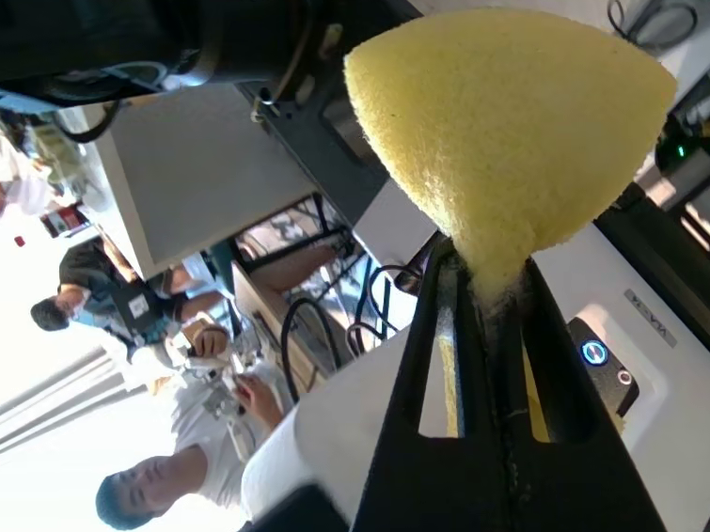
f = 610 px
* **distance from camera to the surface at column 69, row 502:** 3.81 m
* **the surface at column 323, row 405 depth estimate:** 0.20 m
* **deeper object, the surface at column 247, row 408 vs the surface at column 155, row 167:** the surface at column 247, row 408
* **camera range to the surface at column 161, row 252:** 1.68 m
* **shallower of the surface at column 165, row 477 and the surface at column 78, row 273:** the surface at column 165, row 477
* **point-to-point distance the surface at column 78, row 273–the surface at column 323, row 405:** 3.95 m
